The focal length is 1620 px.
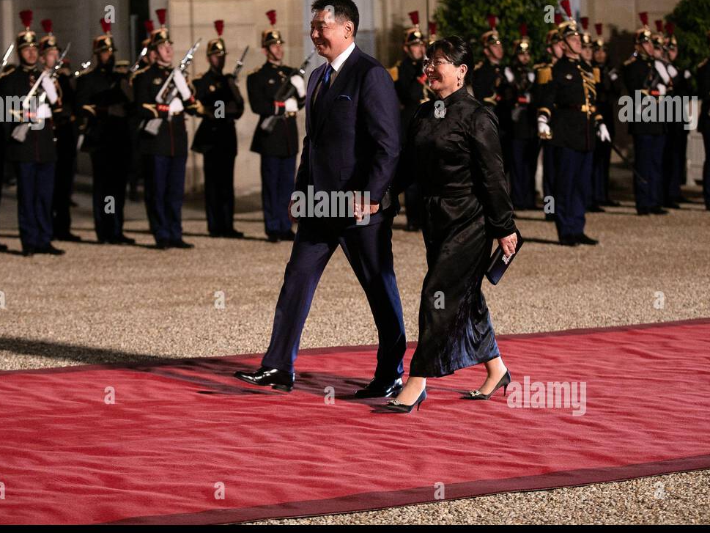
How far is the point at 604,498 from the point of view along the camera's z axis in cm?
594

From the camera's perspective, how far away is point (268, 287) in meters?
12.1

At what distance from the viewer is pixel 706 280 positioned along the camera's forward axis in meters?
12.0

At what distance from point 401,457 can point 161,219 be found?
29.2 ft

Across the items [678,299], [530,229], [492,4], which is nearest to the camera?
[678,299]

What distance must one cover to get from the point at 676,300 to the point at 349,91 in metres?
4.22

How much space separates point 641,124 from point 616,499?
12.0m

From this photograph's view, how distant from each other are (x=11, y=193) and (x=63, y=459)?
16428 millimetres

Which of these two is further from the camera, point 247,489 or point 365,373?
point 365,373

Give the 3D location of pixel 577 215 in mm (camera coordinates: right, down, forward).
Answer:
(2009, -458, 14706)

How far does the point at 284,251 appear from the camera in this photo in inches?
576

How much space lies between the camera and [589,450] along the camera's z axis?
6.66 m

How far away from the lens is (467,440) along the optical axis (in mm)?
6857

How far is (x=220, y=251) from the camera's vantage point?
1480 cm

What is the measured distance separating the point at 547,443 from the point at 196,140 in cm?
967

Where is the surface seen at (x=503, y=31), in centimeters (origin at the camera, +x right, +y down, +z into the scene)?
(185, -293, 2017)

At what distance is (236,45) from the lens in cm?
2039

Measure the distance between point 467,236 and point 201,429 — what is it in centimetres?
146

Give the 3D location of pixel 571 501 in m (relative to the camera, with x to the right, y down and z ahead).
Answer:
(0.78, 0.85, 5.89)
